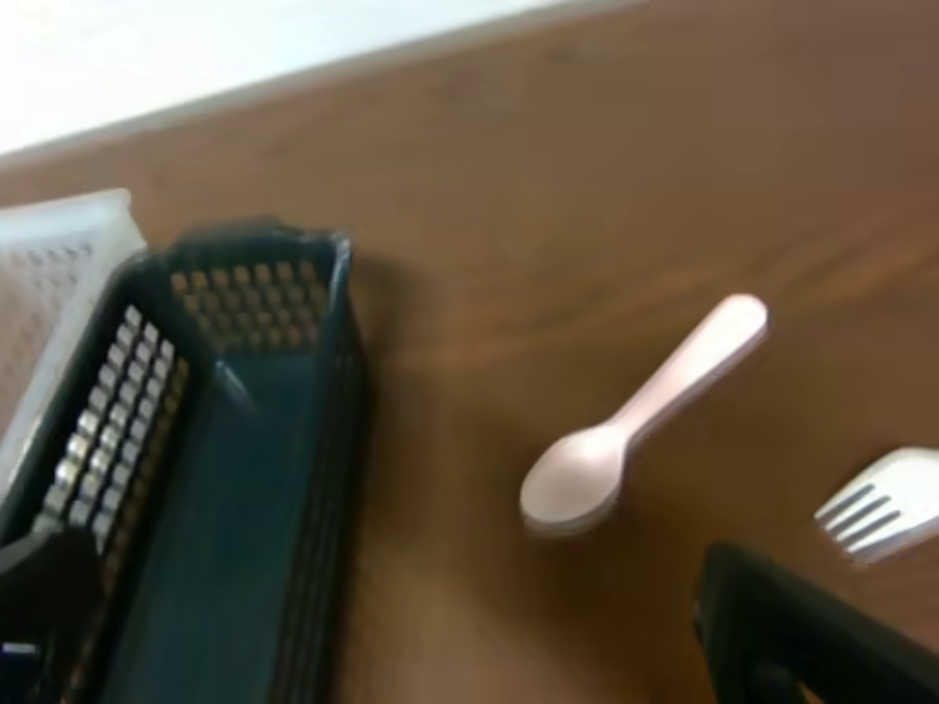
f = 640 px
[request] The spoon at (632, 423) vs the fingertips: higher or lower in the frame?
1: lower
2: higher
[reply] 2
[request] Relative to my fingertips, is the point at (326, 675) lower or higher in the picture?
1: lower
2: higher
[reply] 1
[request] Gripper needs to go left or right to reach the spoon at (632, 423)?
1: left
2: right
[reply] 2
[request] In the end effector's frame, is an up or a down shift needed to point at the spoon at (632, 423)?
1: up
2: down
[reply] 2
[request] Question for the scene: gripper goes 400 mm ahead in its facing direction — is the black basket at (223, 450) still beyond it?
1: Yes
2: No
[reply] 2
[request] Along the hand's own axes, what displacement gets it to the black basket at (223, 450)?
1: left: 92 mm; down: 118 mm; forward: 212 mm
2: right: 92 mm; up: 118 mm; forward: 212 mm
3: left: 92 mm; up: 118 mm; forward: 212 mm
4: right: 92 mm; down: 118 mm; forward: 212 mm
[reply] 1
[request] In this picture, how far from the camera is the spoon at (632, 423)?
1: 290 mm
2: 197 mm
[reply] 1
